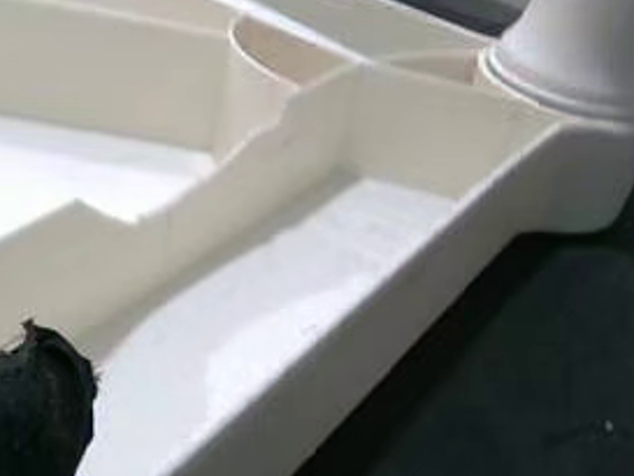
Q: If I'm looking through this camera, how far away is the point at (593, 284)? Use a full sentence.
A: The point at (593, 284) appears at a camera distance of 28.7 centimeters.
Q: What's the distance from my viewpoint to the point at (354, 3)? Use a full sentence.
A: The point at (354, 3) has a depth from the camera of 31.1 centimeters.
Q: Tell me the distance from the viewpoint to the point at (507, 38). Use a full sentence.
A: The point at (507, 38) appears at a camera distance of 28.0 centimeters.
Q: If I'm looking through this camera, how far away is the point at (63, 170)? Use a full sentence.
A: In this image, the depth of the point at (63, 170) is roughly 25.0 centimeters.
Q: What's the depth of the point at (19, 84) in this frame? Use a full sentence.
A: The distance from the camera to the point at (19, 84) comes out to 26.3 centimeters.
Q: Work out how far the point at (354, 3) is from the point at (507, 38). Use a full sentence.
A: Between the point at (354, 3) and the point at (507, 38), the distance is 5.7 centimeters.
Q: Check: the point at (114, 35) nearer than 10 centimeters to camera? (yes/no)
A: No.
